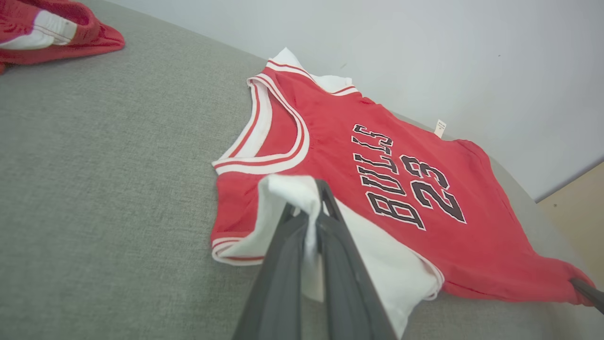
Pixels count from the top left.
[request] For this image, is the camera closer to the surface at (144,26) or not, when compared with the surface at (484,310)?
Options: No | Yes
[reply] No
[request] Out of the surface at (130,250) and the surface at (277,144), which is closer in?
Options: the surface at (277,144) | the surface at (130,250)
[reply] the surface at (130,250)
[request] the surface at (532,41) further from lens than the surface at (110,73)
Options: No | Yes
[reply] Yes
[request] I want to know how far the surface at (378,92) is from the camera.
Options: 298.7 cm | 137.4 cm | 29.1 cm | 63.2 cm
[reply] 63.2 cm
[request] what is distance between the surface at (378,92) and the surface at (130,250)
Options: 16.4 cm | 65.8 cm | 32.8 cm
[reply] 65.8 cm
